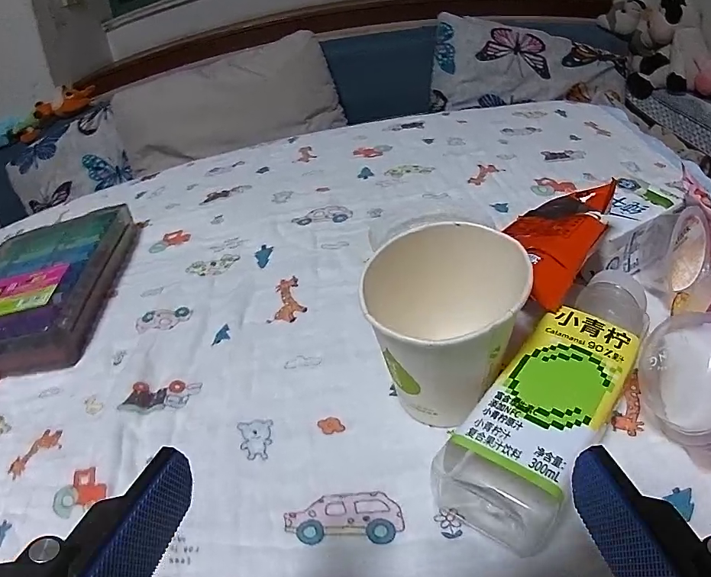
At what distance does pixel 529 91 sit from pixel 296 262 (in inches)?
41.74

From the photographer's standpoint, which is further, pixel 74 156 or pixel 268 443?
pixel 74 156

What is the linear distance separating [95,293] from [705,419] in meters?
0.45

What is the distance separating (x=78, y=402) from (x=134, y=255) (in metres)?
0.20

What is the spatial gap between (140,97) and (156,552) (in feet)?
4.21

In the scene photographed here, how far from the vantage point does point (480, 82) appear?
3.770 feet

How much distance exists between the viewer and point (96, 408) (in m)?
0.28

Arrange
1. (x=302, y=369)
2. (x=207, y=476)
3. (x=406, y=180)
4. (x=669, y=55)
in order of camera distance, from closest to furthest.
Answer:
(x=207, y=476) → (x=302, y=369) → (x=406, y=180) → (x=669, y=55)

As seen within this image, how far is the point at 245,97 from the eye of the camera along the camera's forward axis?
1.11 meters

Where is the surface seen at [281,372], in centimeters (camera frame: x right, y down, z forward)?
(-4.5, 5.0, 27.9)

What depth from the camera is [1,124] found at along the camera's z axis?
1235 mm

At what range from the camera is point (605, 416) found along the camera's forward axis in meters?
0.17

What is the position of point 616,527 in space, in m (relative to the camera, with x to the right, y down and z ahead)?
(0.054, 0.049, 0.077)

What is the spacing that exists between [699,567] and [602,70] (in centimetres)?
143.8

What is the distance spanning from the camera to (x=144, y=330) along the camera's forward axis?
0.34 m

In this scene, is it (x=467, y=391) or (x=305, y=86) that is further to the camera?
(x=305, y=86)

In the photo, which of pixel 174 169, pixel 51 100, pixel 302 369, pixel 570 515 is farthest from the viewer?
pixel 51 100

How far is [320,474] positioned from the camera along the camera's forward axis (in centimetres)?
21.8

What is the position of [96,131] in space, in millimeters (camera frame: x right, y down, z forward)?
(-736, -454, 1141)

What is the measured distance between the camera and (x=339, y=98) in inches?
49.49

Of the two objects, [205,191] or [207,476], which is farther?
[205,191]

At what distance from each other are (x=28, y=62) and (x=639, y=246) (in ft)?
5.76

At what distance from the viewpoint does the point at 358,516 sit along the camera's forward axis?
0.20 m
